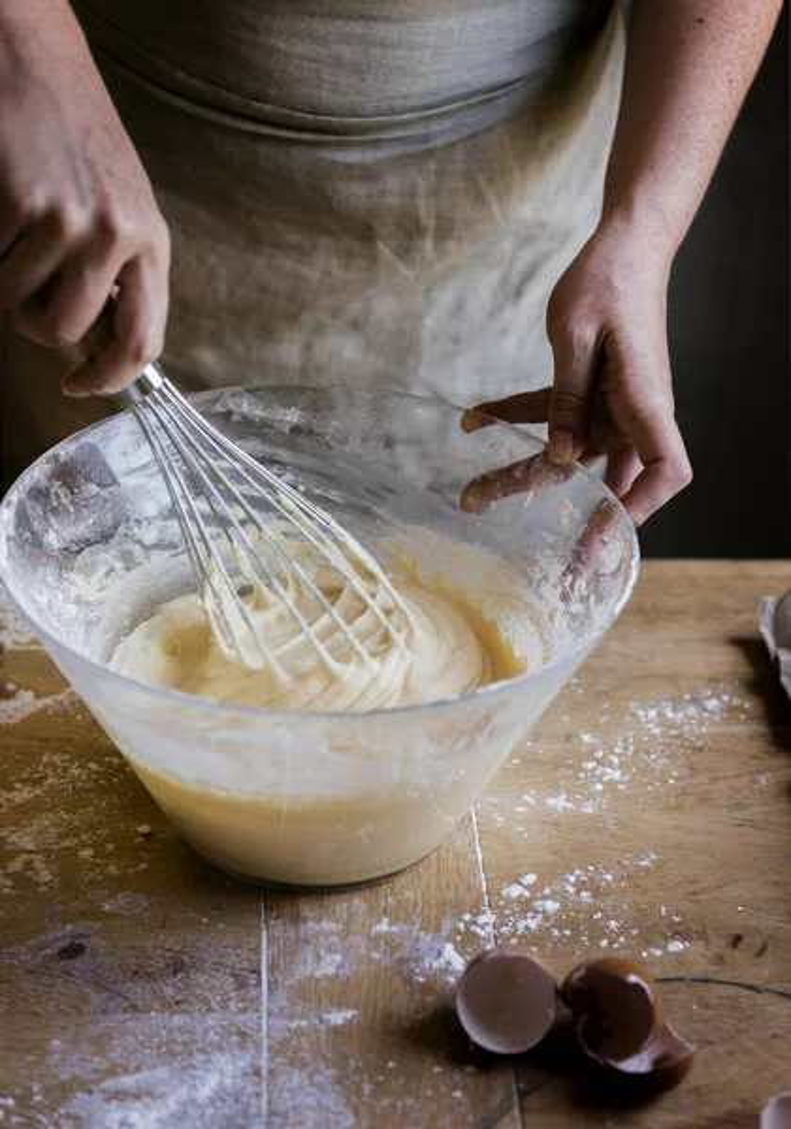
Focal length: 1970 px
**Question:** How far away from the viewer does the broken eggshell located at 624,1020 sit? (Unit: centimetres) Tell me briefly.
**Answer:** Looks like 76 centimetres.

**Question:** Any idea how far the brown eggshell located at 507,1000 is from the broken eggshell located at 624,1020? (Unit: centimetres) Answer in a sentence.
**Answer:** They're about 5 centimetres apart.

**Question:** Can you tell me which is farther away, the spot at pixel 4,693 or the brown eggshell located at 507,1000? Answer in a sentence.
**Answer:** The spot at pixel 4,693 is more distant.

